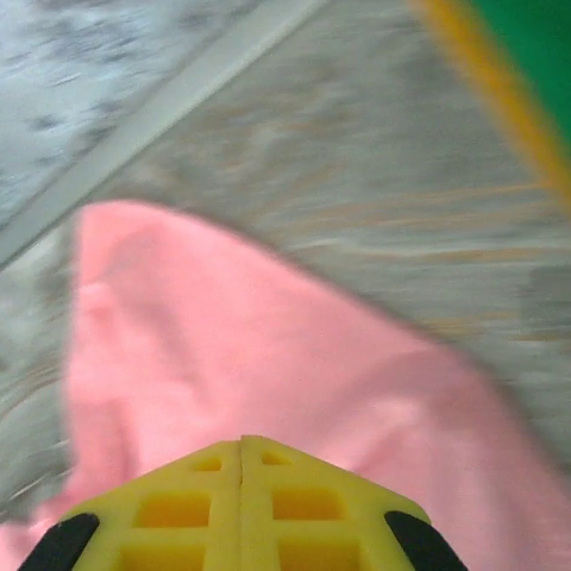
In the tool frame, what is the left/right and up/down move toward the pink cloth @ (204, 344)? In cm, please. 1.3 cm to the left, then 2.6 cm down
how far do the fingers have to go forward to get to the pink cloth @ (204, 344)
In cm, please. 8.4 cm
